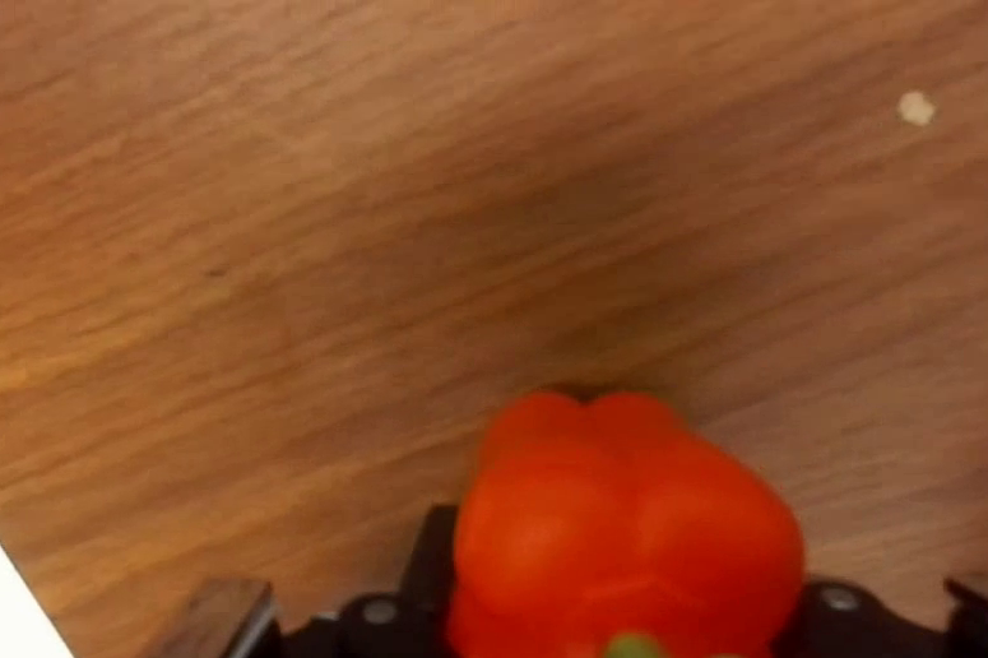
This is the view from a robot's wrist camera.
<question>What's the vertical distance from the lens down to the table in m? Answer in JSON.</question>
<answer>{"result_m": 0.170}</answer>
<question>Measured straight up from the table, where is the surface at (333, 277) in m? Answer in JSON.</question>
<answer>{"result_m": 0.000}</answer>
